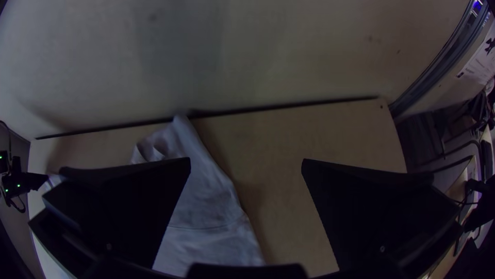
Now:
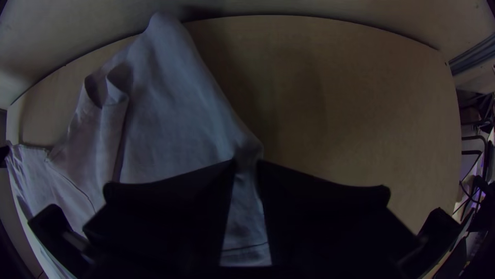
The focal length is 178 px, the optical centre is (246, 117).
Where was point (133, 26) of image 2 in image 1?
[162, 116]
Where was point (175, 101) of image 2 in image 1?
[191, 160]
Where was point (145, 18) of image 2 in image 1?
[169, 113]
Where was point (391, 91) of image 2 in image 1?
[306, 146]
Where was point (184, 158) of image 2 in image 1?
[195, 185]
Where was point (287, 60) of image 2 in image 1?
[241, 140]
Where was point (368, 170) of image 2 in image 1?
[289, 191]
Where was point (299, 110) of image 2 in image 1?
[246, 163]
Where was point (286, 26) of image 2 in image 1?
[242, 121]
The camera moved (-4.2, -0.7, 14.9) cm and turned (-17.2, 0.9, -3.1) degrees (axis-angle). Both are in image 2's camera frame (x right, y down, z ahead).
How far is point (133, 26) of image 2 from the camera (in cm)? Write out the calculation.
In image 1: (162, 116)
Lens distortion: too large to triangulate
Estimated depth: about 13.4 cm
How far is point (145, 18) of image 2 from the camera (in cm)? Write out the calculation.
In image 1: (169, 113)
Lens distortion: too large to triangulate
Estimated depth: about 13.0 cm
